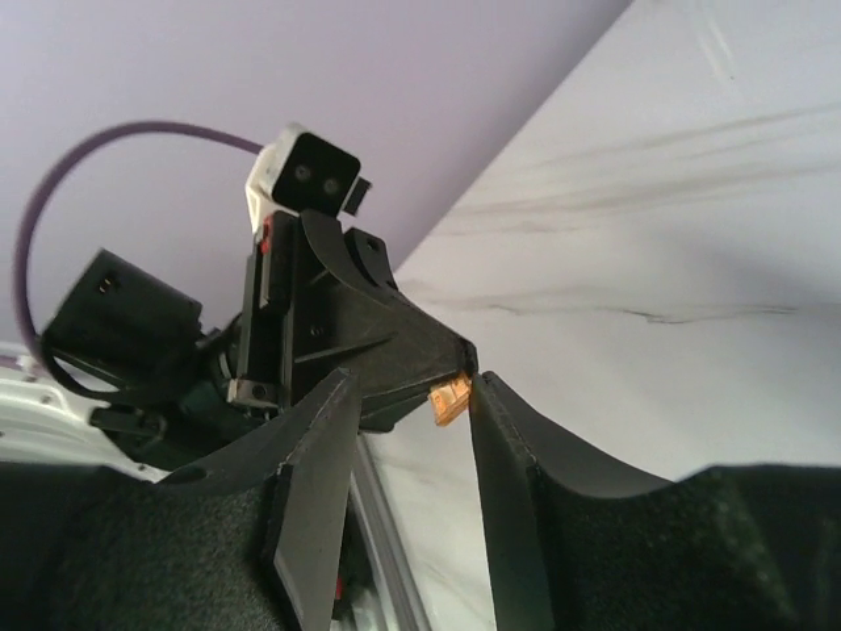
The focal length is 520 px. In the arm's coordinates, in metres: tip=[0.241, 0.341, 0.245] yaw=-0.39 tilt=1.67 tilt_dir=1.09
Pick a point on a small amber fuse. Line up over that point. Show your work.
Small amber fuse: at (451, 397)
Going straight down, the gripper lands at: (708, 599)
Offset right in the image ~ -0.004 m
Offset up in the image ~ 0.013 m
Image right, in the arm's axes = (cos(yaw), sin(yaw)) = (cos(-0.39), sin(-0.39)) = (0.925, -0.380)
Image up, in the arm's axes = (-sin(yaw), cos(yaw)) = (0.380, 0.925)
Move = offset right * image right + offset up * image up = -0.004 * (0.925, -0.380) + 0.013 * (0.380, 0.925) = (0.001, 0.014) m
New position = tip + move = (0.241, 0.341) + (0.001, 0.014) = (0.242, 0.355) m
Length of the move = sqrt(0.001**2 + 0.014**2) = 0.014 m
Lined up to begin with (within 0.02 m)? 0.014 < 0.02, so yes
